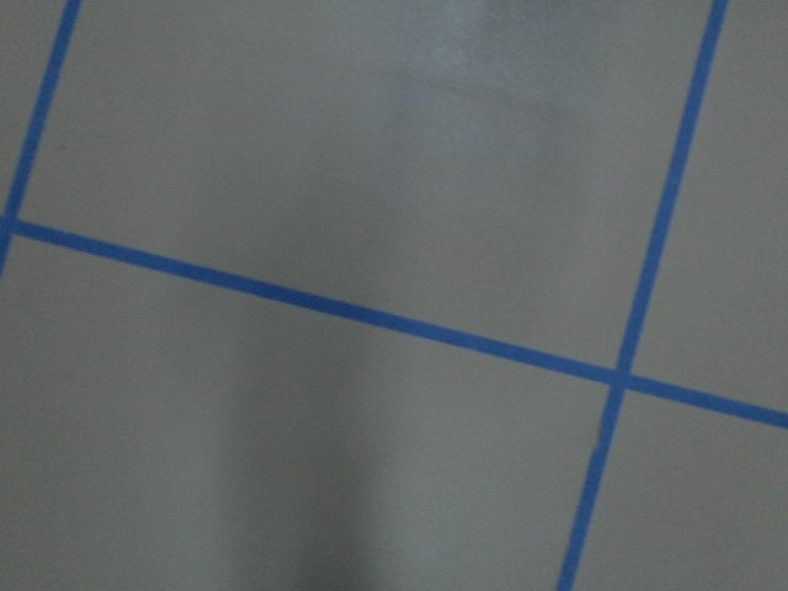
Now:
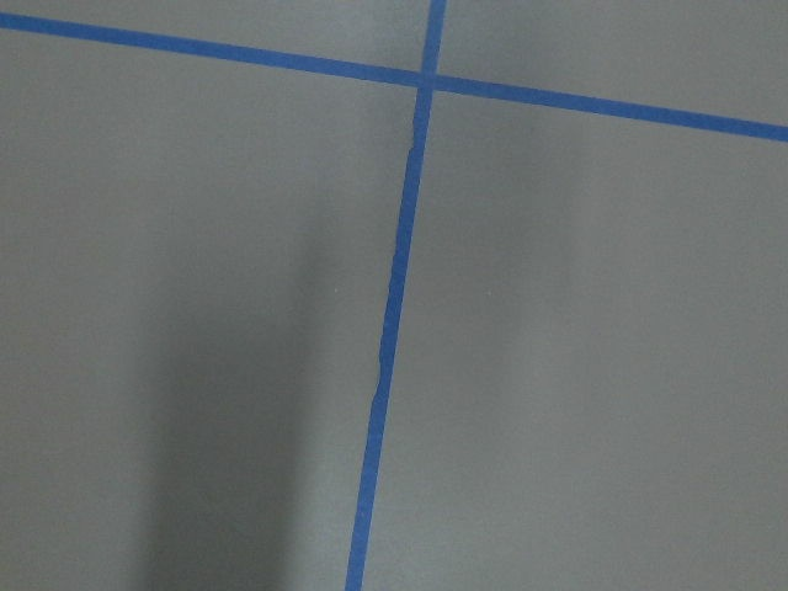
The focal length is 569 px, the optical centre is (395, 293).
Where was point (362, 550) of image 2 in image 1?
out of view
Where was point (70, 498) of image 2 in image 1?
out of view
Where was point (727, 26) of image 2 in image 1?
out of view
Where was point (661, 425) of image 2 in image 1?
out of view
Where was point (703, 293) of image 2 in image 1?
out of view
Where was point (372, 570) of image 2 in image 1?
out of view
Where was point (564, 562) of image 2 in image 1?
out of view
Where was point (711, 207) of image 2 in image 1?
out of view
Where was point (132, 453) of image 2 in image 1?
out of view
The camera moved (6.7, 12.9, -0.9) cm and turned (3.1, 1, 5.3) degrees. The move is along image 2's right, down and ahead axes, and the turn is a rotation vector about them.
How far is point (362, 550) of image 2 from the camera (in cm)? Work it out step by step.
In image 1: out of view, so can't triangulate
Estimated depth ≈ 35.3 cm
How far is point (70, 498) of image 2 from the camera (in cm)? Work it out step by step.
In image 1: out of view, so can't triangulate
Estimated depth ≈ 35.0 cm
